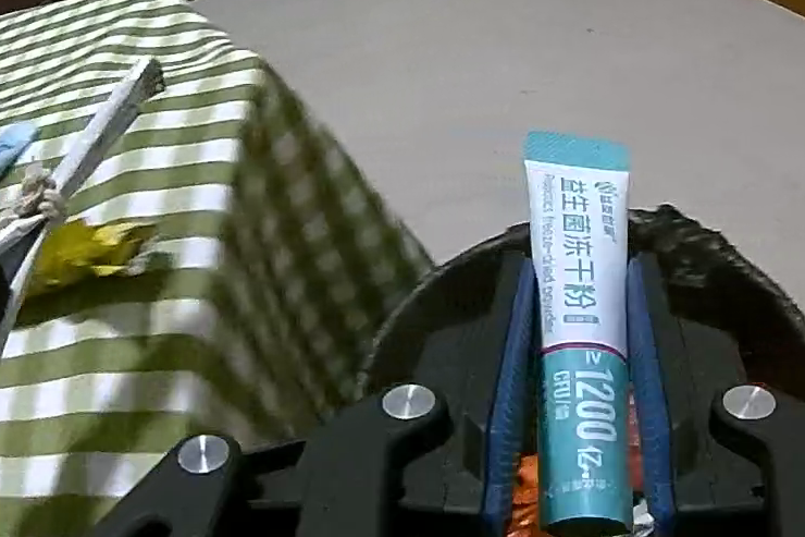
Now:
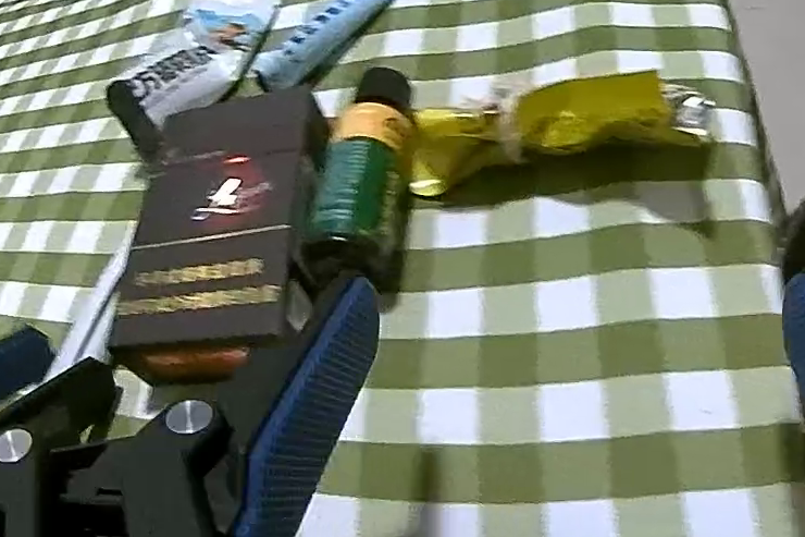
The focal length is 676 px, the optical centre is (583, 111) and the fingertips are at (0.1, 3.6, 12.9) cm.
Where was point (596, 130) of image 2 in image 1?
[62, 267]
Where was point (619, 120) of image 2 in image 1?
[69, 259]
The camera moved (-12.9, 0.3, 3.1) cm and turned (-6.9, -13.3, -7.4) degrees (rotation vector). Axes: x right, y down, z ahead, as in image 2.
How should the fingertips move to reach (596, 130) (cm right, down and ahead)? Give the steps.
In image 1: (62, 267)
Lens distortion: too large to triangulate
Estimated depth ≈ 17.1 cm
Right of the camera = (x − centre x) × depth ÷ focal length = (596 − 583) × 17.1 ÷ 676 = 0.3 cm
Down from the camera = (y − centre y) × depth ÷ focal length = (130 − 111) × 17.1 ÷ 676 = 0.5 cm
Offset = (right, down, depth) − fingertips = (0.3, 0.5, 17.1) − (0.1, 3.6, 12.9) = (0.2, -3.1, 4.2) cm
Would the fingertips close on that exact spot? no
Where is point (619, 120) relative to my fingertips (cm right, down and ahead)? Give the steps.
In image 1: (69, 259)
Lens distortion: too large to triangulate
Estimated depth ≈ 16.8 cm
Right of the camera = (x − centre x) × depth ÷ focal length = (619 − 583) × 16.8 ÷ 676 = 0.9 cm
Down from the camera = (y − centre y) × depth ÷ focal length = (120 − 111) × 16.8 ÷ 676 = 0.2 cm
Offset = (right, down, depth) − fingertips = (0.9, 0.2, 16.8) − (0.1, 3.6, 12.9) = (0.8, -3.4, 3.9) cm
Would the fingertips close on that exact spot? no
